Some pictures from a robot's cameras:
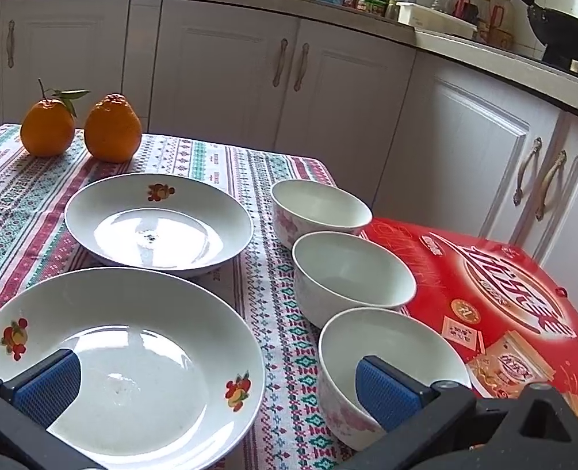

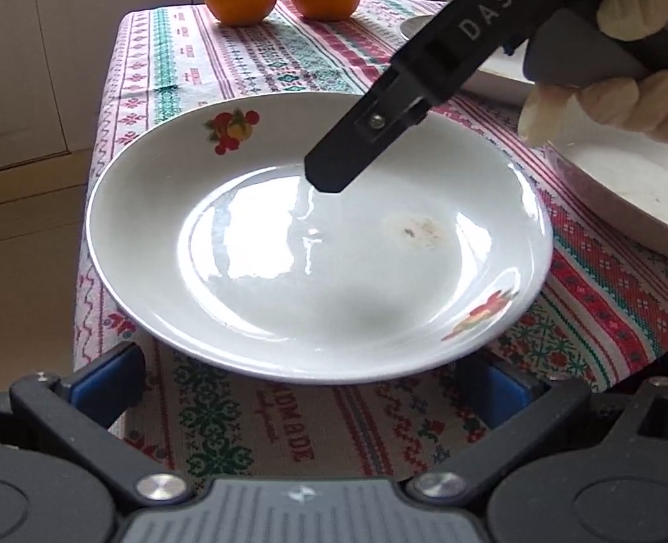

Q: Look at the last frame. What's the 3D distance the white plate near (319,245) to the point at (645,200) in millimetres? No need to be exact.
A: 205
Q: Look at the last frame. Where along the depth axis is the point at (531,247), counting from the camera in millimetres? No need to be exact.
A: 162
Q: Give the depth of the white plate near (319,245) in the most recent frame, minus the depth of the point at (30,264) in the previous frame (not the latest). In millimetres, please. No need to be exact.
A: -131
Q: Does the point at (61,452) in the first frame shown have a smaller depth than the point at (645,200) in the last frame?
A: yep
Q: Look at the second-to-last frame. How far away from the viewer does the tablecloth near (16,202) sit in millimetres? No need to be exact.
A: 401
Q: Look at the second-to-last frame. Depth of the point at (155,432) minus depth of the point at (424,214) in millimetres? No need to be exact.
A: -911
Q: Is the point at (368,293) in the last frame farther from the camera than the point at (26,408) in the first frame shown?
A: yep
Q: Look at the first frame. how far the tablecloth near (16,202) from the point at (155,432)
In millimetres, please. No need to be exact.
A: 324
